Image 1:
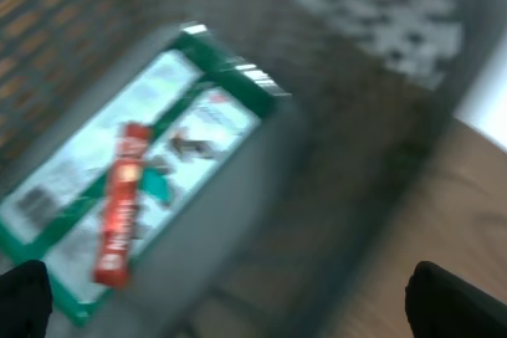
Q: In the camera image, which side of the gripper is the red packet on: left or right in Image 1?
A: left
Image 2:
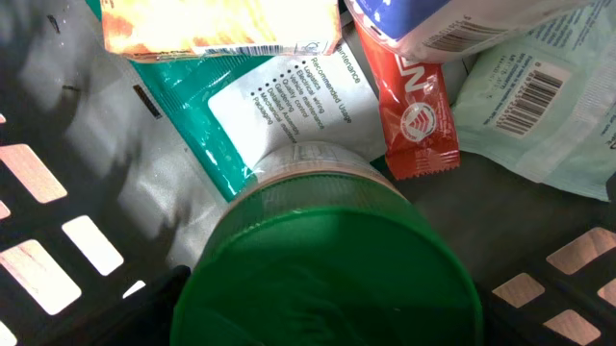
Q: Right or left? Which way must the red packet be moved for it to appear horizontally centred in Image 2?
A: left
